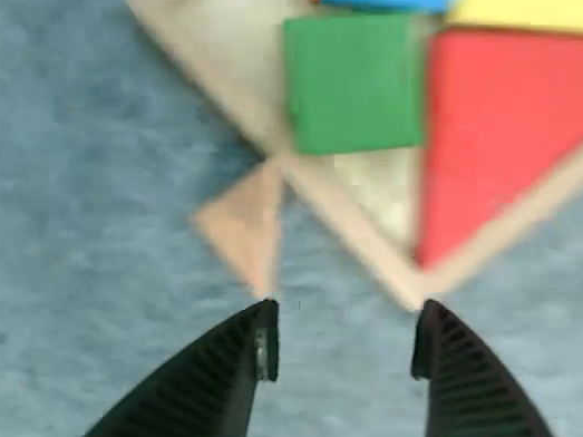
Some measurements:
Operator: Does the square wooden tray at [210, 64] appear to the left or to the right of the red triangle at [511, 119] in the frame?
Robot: left
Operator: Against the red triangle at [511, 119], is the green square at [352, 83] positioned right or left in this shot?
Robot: left
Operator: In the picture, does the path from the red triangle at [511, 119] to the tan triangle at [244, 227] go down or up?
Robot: down
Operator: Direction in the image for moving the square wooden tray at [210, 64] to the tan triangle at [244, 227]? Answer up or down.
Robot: down
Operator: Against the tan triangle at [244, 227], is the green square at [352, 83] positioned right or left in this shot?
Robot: right
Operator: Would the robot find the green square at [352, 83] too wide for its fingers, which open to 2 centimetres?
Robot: yep
